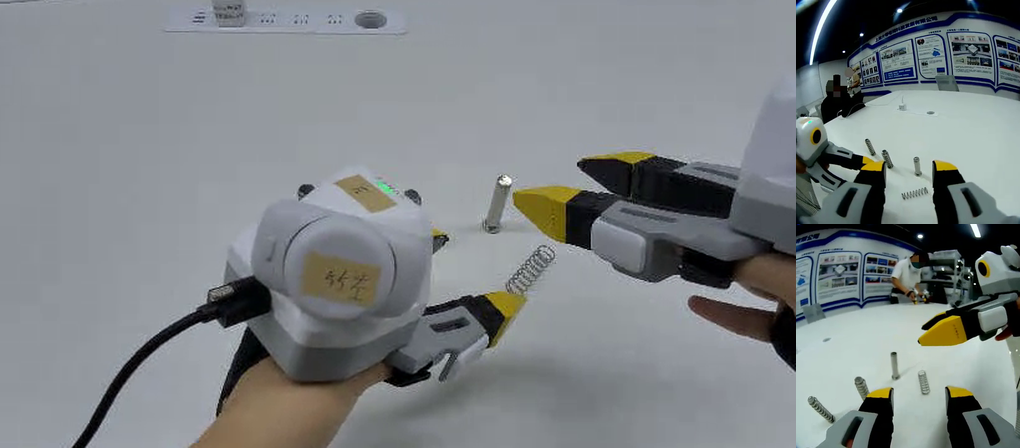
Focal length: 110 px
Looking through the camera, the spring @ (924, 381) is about 18 centimetres away.
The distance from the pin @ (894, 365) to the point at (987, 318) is 16 centimetres.
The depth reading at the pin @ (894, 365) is 18 centimetres.
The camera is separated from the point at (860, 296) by 198 centimetres.
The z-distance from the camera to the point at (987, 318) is 8 centimetres.
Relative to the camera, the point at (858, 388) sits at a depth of 12 centimetres.
